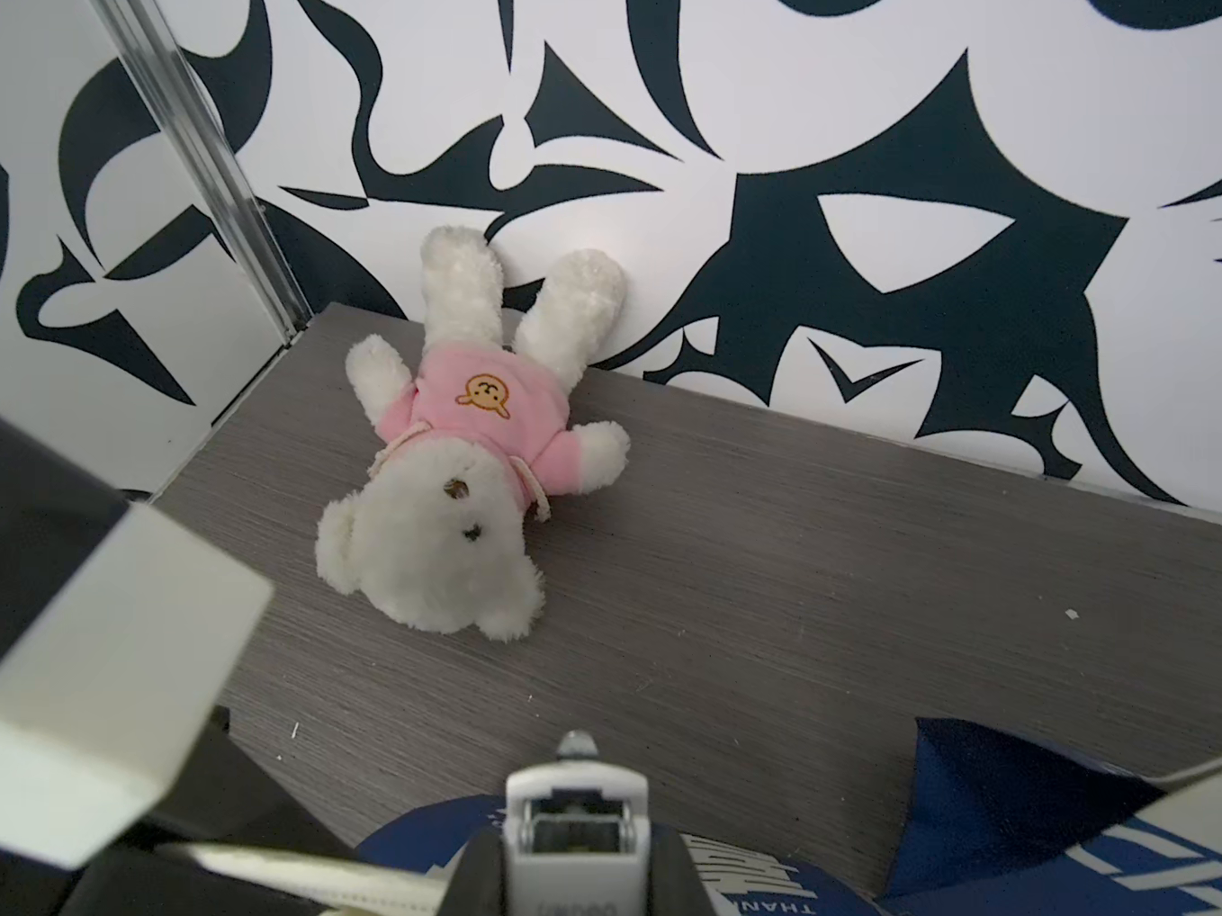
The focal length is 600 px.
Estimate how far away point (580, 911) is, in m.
0.08
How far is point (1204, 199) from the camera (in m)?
0.33
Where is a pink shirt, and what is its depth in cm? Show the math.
Pixel: (484, 396)
Opposite edges: (415, 381), (580, 458)
Size in pixels = √((580 - 415)² + (458 - 381)²) = 182 px
Actual size ≈ 13.1 cm
Depth = focal length · actual size / size in pixels = 600 · 13.1 / 182 = 43.2 cm
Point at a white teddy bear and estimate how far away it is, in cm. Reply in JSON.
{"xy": [418, 543], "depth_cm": 37.5}
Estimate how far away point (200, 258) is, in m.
0.60
